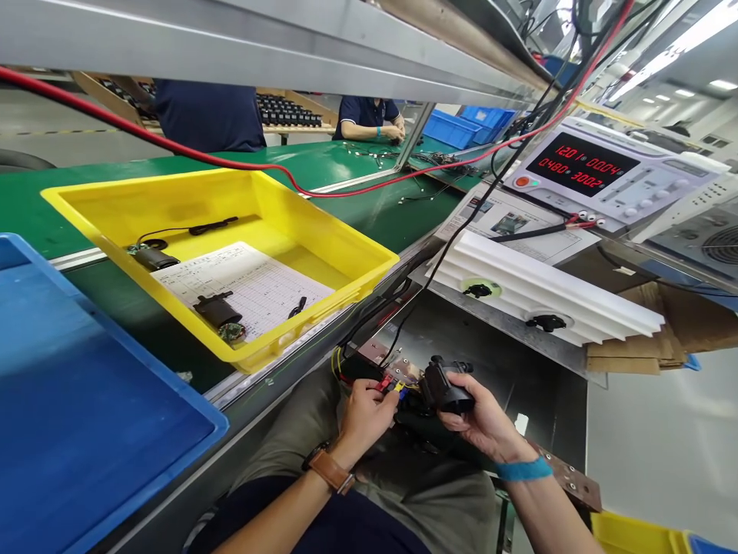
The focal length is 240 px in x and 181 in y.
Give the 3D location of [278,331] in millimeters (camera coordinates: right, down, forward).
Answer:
(-113, 90, 301)

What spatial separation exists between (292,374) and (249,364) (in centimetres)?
79.1

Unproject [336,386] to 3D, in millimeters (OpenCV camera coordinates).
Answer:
(-91, 405, 664)

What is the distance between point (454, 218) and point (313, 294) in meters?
0.442

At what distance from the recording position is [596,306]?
0.539 metres

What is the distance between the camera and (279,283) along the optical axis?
540mm

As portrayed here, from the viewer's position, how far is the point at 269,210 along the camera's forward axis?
0.615 meters

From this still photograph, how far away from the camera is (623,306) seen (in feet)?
1.781

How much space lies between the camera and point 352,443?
1.055ft

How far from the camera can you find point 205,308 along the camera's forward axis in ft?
1.365

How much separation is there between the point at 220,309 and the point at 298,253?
0.922 ft

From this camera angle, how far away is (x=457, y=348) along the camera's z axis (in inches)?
35.09

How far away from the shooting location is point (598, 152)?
41.0 centimetres

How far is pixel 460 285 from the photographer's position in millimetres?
673

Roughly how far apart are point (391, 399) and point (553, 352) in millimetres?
504

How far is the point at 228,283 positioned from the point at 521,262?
660 mm

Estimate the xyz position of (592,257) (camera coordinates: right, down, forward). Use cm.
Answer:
(66.7, -7.7, 71.7)
